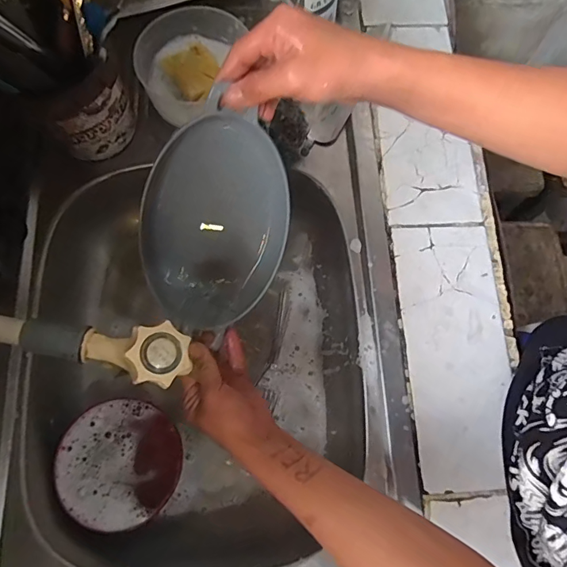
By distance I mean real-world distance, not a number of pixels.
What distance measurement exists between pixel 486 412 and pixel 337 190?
0.308 metres

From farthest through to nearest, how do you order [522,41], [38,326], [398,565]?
[522,41], [38,326], [398,565]

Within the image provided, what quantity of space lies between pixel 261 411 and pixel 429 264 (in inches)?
10.26

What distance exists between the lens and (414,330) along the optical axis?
49.8 cm

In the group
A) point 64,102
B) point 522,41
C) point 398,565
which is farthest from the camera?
point 522,41

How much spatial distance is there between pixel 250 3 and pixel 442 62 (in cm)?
44.4

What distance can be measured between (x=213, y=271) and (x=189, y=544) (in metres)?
0.310

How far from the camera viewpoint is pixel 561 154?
330 mm

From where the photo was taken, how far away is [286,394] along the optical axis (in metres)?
0.581

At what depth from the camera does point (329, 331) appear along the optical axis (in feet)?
1.948

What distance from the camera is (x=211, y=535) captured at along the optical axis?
50.7cm

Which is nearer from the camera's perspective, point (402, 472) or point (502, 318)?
point (402, 472)

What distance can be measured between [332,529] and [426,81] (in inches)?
13.79

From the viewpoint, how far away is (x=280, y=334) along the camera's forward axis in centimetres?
60.9

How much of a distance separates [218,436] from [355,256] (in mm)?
257

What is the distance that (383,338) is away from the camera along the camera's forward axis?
49.2cm

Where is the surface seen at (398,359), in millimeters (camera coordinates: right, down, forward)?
(129, 85, 488)

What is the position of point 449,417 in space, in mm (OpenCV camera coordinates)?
(182, 146, 475)

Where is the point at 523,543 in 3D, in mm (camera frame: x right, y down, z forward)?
(219, 237, 396)

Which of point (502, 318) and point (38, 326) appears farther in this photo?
point (502, 318)

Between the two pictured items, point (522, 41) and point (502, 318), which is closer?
point (502, 318)

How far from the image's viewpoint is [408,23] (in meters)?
0.610

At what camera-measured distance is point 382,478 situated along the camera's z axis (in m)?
0.455
